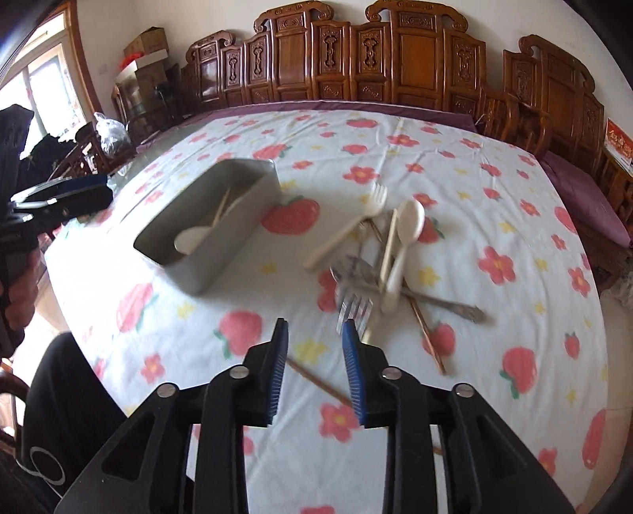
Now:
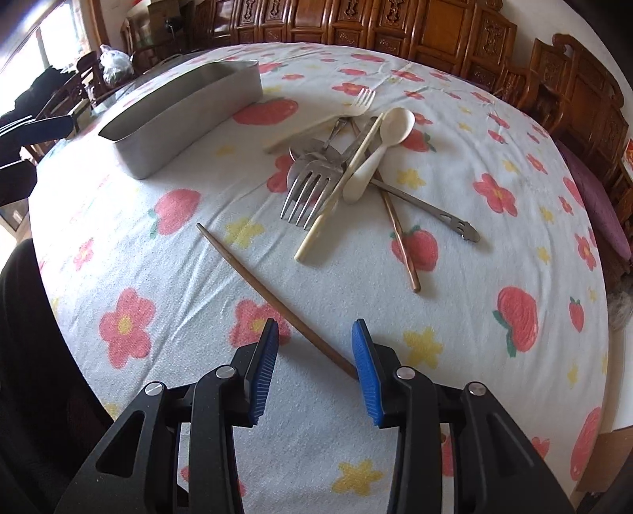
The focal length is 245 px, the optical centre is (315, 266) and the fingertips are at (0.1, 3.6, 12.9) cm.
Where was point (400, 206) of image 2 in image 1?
[424, 307]
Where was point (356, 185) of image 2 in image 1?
[390, 299]
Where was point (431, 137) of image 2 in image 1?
[438, 221]
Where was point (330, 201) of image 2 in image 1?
[372, 316]
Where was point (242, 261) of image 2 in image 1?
[316, 375]
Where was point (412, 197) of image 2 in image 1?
[432, 297]
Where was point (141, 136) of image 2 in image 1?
[190, 262]
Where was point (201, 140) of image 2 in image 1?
[241, 253]
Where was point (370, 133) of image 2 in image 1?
[390, 236]
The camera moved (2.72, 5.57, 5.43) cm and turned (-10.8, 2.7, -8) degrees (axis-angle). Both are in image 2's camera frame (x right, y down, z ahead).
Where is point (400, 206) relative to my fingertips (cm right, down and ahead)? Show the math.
In image 1: (424, 307)
Lens distortion: too large to triangulate
Depth by eye ≈ 16.9 cm
Right of the camera ≈ 6.3 cm
Down from the camera ≈ -4.4 cm
Offset = (right, down, depth) - fingertips = (6.3, -4.4, 16.9) - (0.1, 3.6, 12.9) = (6.2, -8.0, 4.0) cm
Would closing now pinch that exact spot? no
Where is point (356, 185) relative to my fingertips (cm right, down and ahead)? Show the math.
In image 1: (390, 299)
Lens distortion: too large to triangulate
Depth by eye ≈ 16.5 cm
Right of the camera ≈ 2.9 cm
Down from the camera ≈ -5.8 cm
Offset = (right, down, depth) - fingertips = (2.9, -5.8, 16.5) - (0.1, 3.6, 12.9) = (2.8, -9.4, 3.6) cm
Would closing now pinch that exact spot? no
